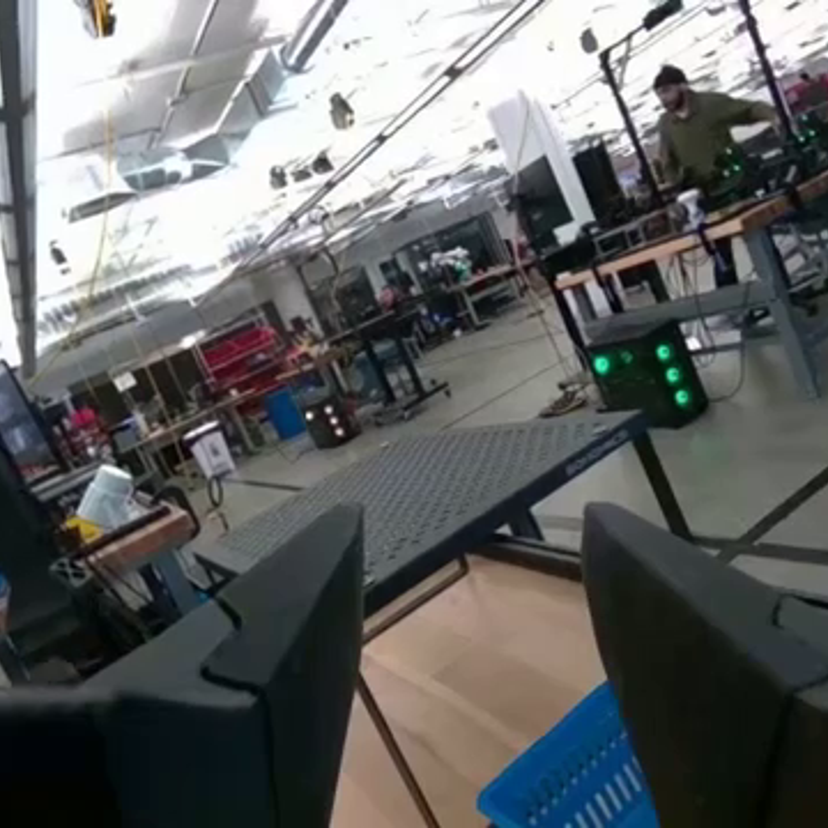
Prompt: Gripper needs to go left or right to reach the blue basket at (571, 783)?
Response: right

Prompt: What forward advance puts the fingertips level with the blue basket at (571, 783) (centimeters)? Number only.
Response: 17.1

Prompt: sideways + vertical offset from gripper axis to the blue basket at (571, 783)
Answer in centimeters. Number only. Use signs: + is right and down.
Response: 6.4, 23.3

